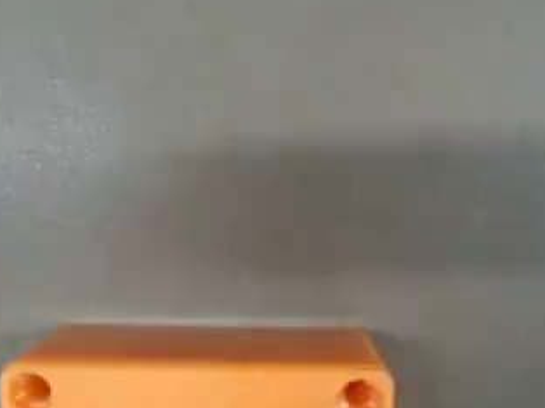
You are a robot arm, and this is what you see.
| Euclidean the surface at (325,302)–the surface at (73,304) | 2.3 inches. |
| the surface at (169,374) compared to the surface at (136,309), nearer | The surface at (169,374). |
| the surface at (413,131) → the surface at (308,111) length | 1.0 inches. |
| the surface at (118,13) depth | 6.1 inches. |
| depth at the surface at (73,304) | 6.2 inches. |
| depth to the surface at (413,131) | 6.2 inches. |
| estimated depth of the surface at (308,111) | 6.2 inches. |
| the surface at (325,302) camera distance | 6.2 inches. |
